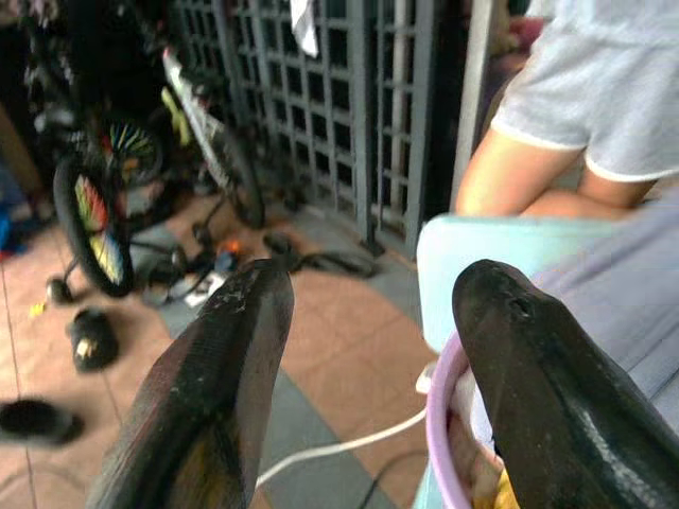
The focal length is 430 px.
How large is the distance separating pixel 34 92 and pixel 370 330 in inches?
47.86

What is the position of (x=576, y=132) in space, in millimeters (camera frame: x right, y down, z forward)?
(373, -194, 681)

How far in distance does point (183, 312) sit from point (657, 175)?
1.114 metres

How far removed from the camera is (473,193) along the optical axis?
0.794m

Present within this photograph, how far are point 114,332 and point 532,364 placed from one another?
1292mm

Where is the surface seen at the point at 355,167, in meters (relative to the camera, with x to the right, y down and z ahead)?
(0.038, -0.248, 1.234)

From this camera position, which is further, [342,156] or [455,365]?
[342,156]

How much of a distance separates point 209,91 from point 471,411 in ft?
4.388

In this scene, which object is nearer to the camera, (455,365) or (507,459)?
(507,459)

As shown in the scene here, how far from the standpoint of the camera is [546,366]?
0.064 m

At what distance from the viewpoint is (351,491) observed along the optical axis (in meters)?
0.823

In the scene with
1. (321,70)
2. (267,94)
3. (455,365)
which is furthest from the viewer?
(267,94)

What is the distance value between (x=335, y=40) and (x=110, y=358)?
40.61 inches

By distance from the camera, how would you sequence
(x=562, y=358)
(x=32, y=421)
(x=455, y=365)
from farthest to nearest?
(x=32, y=421) → (x=455, y=365) → (x=562, y=358)

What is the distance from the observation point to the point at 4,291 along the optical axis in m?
1.335

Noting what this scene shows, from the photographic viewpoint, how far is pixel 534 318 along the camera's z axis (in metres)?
0.072

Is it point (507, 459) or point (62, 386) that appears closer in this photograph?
point (507, 459)

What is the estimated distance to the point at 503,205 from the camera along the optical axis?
0.779m

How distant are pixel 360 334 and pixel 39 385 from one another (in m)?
0.798

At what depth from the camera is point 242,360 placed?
0.063m

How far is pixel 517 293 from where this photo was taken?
0.081m

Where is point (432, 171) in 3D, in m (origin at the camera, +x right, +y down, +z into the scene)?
(0.255, -0.235, 1.226)

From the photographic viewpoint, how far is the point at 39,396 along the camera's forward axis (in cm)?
102.5
